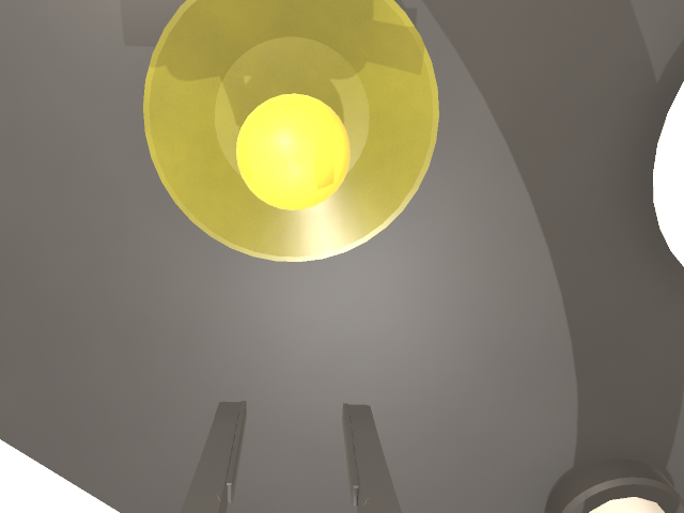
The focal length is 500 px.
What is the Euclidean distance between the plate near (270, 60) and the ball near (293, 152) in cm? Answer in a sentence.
In the real scene, the plate near (270, 60) and the ball near (293, 152) are separated by 7.0 cm, point to point.
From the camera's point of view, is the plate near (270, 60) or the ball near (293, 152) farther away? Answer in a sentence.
Of the ball near (293, 152) and the plate near (270, 60), the more distant from the viewpoint is the plate.
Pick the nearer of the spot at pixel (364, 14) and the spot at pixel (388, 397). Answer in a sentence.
In this photo, of the spot at pixel (364, 14) and the spot at pixel (388, 397), the one closer to the camera is the spot at pixel (364, 14).
